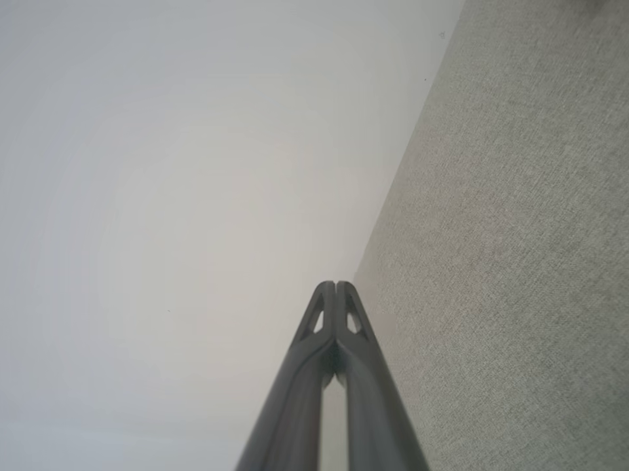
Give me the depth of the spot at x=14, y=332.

59.9 cm.

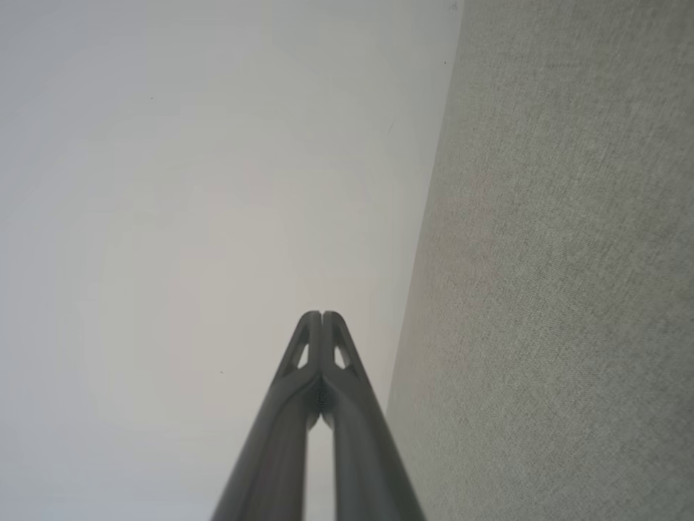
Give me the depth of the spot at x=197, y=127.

46.3 cm.

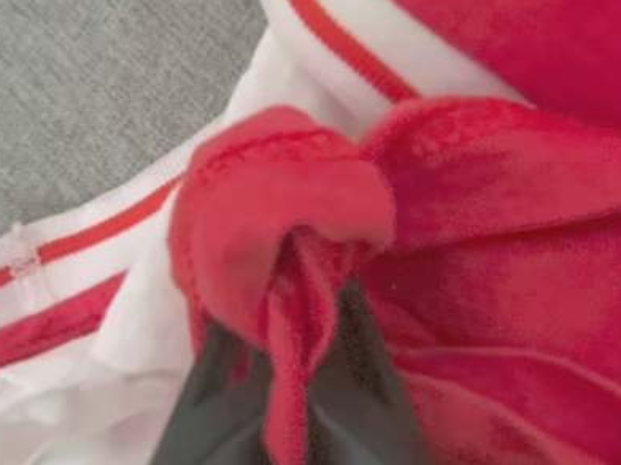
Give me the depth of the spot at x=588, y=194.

10.1 cm.

